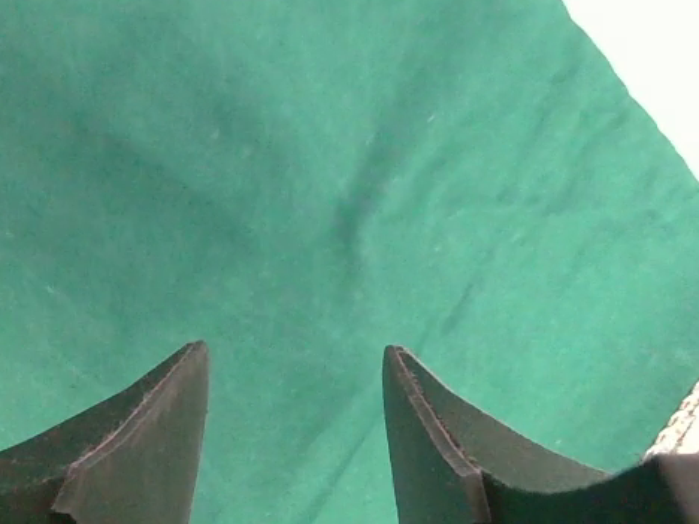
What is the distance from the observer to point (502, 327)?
0.247 meters

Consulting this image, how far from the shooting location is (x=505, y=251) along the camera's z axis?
0.786 ft

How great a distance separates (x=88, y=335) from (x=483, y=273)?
0.150 meters

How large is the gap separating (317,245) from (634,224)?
144 millimetres

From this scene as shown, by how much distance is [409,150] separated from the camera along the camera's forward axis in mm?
217

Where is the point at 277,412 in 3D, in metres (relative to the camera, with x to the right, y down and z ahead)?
(-0.028, 0.057, 0.220)

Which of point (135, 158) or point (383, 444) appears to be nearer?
point (135, 158)

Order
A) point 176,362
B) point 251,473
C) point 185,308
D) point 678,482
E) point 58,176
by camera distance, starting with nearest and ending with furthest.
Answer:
point 678,482, point 176,362, point 58,176, point 185,308, point 251,473

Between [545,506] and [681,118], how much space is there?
0.851 ft

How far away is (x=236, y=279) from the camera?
0.205m

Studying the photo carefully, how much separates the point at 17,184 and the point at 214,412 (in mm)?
102

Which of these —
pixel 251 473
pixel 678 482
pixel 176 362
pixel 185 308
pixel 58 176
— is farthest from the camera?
pixel 251 473

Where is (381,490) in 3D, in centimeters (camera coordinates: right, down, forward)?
(1.3, 9.6, 24.3)

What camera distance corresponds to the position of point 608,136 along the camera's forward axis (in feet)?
0.807

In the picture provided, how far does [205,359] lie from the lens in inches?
5.66

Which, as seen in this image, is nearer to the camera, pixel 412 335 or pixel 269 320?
pixel 269 320

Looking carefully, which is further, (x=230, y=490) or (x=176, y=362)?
(x=230, y=490)

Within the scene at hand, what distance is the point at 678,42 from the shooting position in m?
0.248

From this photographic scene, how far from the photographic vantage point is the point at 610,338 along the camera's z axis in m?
0.268

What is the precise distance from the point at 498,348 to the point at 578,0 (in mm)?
139

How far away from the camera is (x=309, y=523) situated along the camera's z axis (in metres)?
0.234

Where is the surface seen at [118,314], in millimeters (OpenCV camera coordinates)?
(-78, 18, 193)

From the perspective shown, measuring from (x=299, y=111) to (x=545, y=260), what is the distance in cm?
12.0
